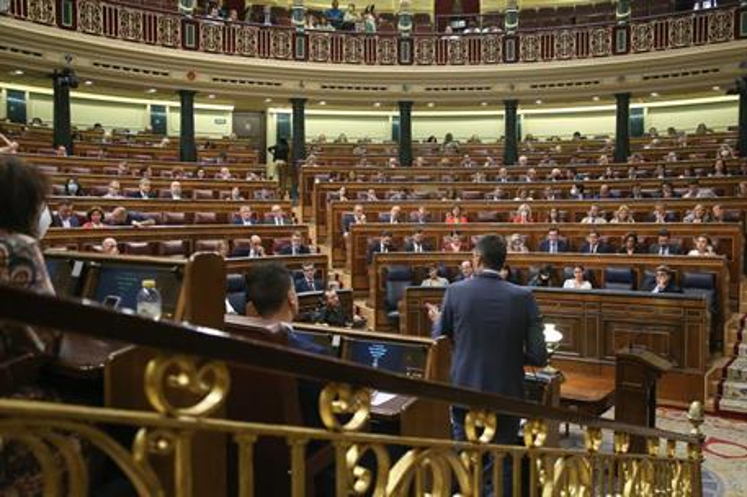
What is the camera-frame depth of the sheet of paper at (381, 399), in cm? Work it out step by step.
Edges: (371, 397), (396, 397)
Real size across the view ≈ 9.3 cm
Size in pixels = 396 - 371 = 25 px
Focal length ≈ 660 px
Depth = focal length × real size / size in pixels = 660 × 9.3 / 25 = 245.5 cm
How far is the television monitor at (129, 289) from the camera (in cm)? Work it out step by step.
Edges: (95, 277), (178, 293)
Real size across the view ≈ 26.5 cm
Size in pixels = √((178 - 95)² + (293 - 277)²) = 85 px
Depth = focal length × real size / size in pixels = 660 × 26.5 / 85 = 205.8 cm
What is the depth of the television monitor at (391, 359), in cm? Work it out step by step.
Edges: (344, 352), (426, 361)
Real size across the view ≈ 35.0 cm
Size in pixels = √((426 - 344)² + (361 - 352)²) = 82 px
Depth = focal length × real size / size in pixels = 660 × 35.0 / 82 = 281.7 cm
